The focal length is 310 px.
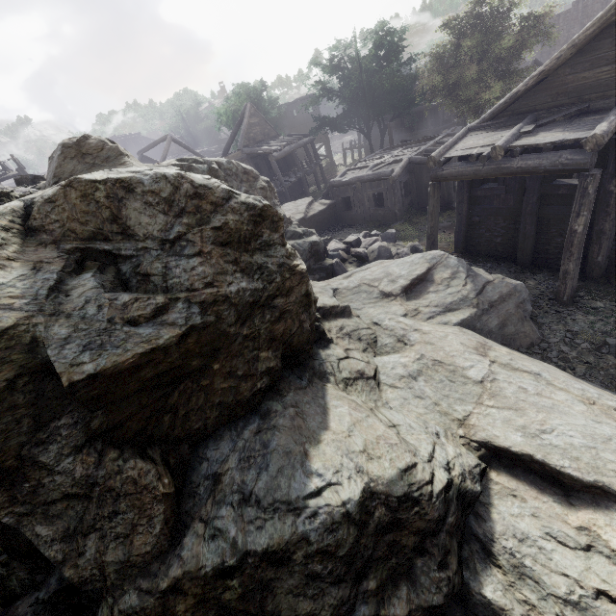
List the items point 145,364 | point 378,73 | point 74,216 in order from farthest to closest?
point 378,73, point 74,216, point 145,364

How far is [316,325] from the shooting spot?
6754mm

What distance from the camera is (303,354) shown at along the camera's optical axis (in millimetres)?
5996

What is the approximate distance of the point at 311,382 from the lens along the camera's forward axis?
5.52m

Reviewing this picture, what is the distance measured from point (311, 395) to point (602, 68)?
11680mm

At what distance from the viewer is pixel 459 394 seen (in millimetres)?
5816

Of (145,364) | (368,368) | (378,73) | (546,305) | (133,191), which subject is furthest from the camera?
(378,73)

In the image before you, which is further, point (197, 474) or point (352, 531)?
point (197, 474)

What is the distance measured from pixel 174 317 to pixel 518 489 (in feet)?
17.0

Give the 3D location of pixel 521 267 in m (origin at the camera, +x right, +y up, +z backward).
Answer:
(8.19, 1.57, -11.83)

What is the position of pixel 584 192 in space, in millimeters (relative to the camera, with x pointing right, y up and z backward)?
(7237, 3033, -8055)

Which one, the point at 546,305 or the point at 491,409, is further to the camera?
the point at 546,305

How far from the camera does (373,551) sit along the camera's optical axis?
11.7 feet

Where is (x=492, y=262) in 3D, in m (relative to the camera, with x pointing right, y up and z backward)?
(7.49, 1.86, -12.52)

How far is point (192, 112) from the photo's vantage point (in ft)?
192

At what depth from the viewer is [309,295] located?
215 inches

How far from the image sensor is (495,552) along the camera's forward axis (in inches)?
155

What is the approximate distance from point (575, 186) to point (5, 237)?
540 inches

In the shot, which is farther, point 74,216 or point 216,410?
point 216,410

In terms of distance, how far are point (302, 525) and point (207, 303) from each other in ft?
8.71

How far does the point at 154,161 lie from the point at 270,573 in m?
39.3

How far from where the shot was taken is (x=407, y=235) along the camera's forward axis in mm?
16875

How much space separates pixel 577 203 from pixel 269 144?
22.9 m
